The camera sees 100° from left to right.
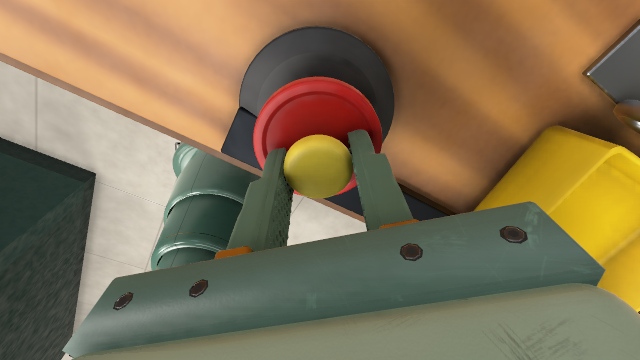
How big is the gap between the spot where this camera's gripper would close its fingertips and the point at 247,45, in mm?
90

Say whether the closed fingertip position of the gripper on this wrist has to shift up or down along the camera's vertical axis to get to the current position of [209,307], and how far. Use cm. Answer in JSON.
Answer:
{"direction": "down", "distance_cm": 4.2}

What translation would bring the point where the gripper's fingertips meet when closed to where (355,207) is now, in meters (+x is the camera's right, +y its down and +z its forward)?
(0.031, 0.038, 0.081)

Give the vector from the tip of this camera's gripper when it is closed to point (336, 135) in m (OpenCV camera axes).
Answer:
(0.009, -0.010, -0.003)

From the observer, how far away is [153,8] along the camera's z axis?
0.162m

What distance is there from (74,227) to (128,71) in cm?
164.0

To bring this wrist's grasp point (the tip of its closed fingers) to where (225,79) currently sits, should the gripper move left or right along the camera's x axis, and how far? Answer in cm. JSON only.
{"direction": "left", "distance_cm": 6.5}

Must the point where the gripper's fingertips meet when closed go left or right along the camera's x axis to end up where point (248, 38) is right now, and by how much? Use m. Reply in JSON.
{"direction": "left", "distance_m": 0.046}

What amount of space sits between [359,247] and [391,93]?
0.147 meters

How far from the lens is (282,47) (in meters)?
0.164

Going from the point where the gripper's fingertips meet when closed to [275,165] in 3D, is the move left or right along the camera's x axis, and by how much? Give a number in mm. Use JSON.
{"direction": "left", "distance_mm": 22}

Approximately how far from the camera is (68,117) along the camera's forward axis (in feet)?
3.787

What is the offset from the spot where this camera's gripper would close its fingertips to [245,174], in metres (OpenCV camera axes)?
(-0.224, -0.002, 0.658)

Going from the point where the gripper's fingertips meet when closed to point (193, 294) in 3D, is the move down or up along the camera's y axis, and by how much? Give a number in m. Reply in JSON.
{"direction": "down", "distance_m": 0.041}

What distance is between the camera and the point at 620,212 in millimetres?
253

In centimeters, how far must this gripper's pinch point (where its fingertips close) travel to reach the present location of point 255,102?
6.5

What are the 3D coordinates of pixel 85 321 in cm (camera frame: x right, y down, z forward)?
(-5.7, 3.4, 6.5)

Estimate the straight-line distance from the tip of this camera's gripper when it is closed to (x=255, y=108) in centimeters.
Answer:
6.4

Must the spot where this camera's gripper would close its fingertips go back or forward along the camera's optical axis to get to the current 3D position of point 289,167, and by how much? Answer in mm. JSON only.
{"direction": "back", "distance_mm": 26}

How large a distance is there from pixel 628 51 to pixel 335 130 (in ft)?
0.663
